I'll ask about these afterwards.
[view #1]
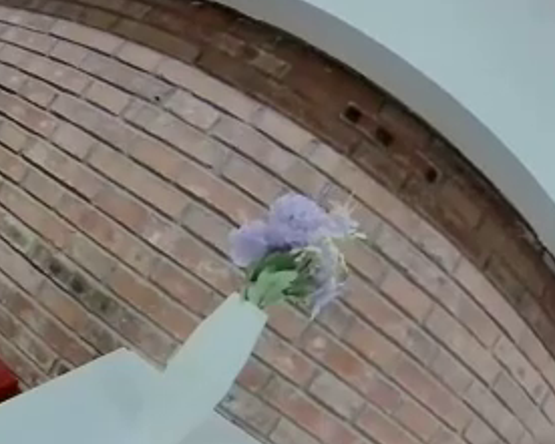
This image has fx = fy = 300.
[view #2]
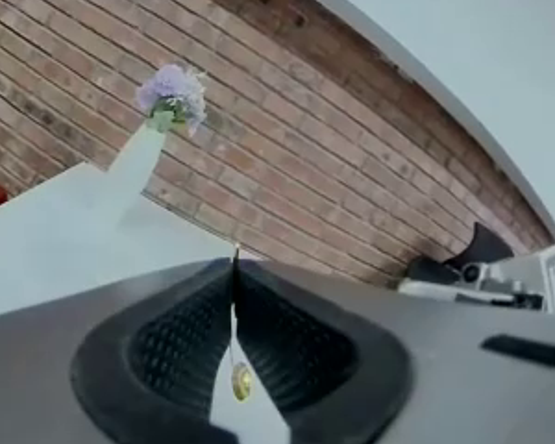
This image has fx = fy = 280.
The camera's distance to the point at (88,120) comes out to 23 in.
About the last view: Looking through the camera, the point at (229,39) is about 23 in away.
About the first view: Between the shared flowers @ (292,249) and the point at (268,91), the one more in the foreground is the shared flowers @ (292,249).
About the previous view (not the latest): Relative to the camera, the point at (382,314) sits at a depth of 22 in.
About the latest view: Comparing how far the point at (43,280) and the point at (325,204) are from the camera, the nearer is the point at (43,280).
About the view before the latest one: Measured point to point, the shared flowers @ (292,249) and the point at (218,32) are 23 in apart.
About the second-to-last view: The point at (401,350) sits 22 in from the camera.
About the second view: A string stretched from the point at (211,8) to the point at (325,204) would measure 25 in.
